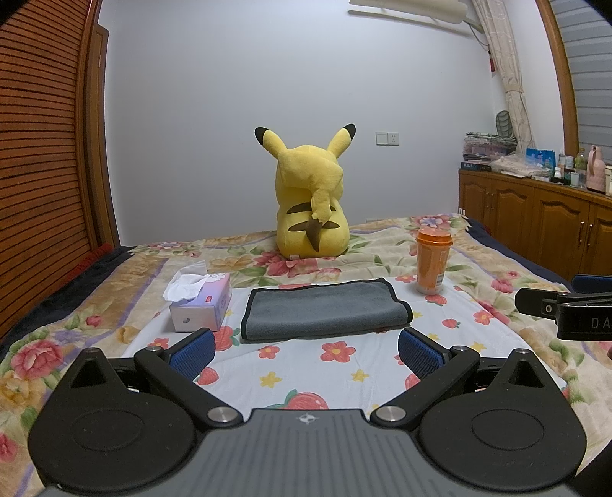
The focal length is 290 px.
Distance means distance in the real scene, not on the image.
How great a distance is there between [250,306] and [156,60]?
1.895 meters

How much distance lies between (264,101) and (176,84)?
0.621 m

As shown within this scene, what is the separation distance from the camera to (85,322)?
1.558 feet

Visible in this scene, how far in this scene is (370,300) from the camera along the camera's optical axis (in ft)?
1.815

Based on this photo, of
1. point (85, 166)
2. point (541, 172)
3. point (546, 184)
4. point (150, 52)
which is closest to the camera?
point (85, 166)

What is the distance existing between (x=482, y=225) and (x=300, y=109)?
4.144 ft

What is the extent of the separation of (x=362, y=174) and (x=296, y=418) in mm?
1884

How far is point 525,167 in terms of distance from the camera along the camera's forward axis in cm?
122.9

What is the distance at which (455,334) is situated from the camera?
0.433m

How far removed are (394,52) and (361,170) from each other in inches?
36.38

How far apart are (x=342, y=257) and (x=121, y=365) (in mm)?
786

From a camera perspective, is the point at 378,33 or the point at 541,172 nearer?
the point at 541,172

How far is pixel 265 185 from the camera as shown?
1.747 meters

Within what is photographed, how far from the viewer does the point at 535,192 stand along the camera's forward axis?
3.658 feet

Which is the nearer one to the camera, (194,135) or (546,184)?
(546,184)

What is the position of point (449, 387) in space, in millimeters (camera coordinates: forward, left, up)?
(69, -40, -35)

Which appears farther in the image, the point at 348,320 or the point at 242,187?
the point at 242,187

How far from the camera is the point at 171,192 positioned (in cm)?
168.6

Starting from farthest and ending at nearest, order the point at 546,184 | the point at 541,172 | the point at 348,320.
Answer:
the point at 541,172
the point at 546,184
the point at 348,320

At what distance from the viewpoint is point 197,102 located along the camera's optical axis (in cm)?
149.9

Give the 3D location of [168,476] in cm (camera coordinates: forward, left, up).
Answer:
(3.7, 2.6, -4.0)

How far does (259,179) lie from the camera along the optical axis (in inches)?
68.13

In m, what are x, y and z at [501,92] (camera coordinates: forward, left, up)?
(1.498, -1.464, 1.318)
